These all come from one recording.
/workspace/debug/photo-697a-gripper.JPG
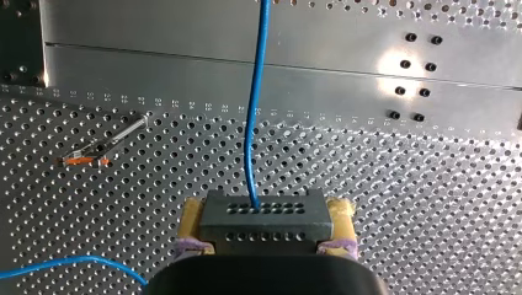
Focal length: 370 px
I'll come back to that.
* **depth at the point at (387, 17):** 41.9cm
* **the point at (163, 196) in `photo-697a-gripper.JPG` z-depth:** 48.2cm
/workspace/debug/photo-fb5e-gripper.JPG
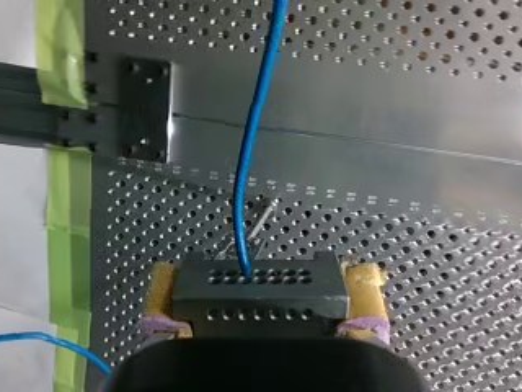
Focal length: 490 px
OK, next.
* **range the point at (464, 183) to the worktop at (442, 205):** 2.7cm
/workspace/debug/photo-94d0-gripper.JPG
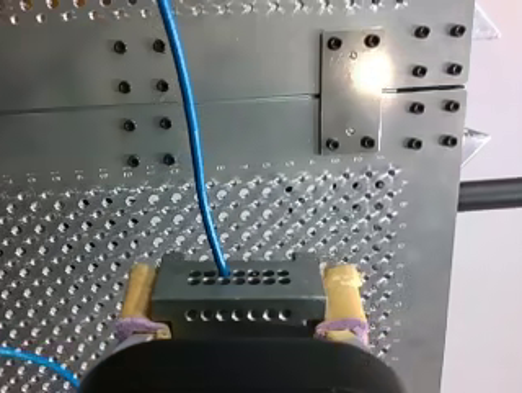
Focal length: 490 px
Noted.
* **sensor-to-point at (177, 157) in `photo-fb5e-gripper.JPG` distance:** 50.3cm
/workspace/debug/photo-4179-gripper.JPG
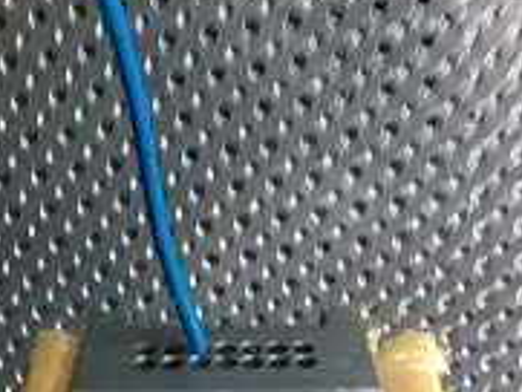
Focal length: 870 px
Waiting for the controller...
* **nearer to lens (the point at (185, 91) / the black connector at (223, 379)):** the black connector at (223, 379)
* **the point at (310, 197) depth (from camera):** 44.4cm
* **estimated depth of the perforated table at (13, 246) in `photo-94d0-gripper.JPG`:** 42.3cm
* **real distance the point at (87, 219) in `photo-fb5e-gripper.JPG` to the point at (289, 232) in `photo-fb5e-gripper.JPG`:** 22.4cm
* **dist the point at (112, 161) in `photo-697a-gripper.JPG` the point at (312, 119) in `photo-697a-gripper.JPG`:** 25.6cm
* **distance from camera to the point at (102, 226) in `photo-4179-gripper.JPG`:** 45.4cm
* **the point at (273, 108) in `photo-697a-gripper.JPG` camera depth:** 45.0cm
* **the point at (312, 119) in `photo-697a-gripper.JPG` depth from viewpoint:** 45.5cm
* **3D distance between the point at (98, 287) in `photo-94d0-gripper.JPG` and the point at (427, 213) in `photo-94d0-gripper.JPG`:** 30.7cm
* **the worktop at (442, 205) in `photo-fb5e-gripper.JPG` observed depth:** 46.6cm
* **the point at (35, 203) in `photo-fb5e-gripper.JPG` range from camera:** 54.7cm
